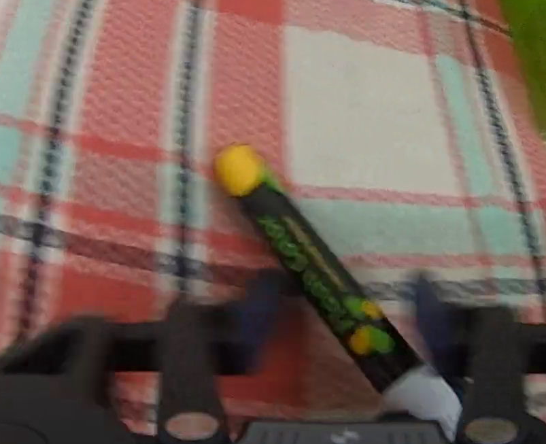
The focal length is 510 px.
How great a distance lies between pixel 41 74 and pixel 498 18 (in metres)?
0.251

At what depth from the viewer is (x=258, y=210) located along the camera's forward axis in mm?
165

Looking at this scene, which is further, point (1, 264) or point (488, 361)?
point (1, 264)

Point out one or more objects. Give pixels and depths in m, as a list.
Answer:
- plaid cloth [15,51]: 0.171 m
- black marker [317,262]: 0.154 m

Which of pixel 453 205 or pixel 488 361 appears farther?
pixel 453 205

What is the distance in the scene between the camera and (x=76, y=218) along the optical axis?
0.520 feet

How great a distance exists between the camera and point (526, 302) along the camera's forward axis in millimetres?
189

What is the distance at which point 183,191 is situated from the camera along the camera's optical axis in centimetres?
17.3

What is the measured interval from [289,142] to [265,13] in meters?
0.067

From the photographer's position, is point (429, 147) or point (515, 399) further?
point (429, 147)

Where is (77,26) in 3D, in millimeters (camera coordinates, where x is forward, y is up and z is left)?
(184, 75, 81)

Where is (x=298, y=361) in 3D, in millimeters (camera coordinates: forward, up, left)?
(160, -45, -7)

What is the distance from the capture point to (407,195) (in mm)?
195

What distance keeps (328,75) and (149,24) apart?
7.9 cm

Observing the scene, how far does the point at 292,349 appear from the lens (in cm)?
16.1

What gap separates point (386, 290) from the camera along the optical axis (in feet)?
0.580

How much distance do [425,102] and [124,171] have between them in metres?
0.135

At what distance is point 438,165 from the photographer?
205 mm
